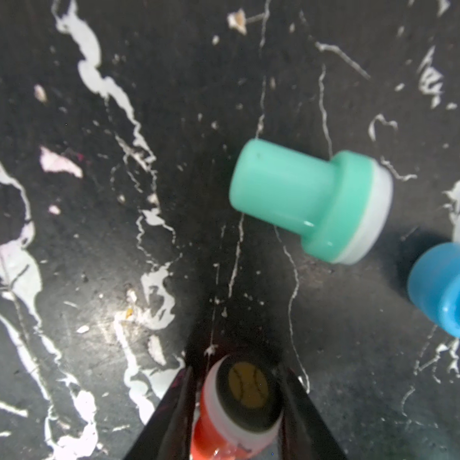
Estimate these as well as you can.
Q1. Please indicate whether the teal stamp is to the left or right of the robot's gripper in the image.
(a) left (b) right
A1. b

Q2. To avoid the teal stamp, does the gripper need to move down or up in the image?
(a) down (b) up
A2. a

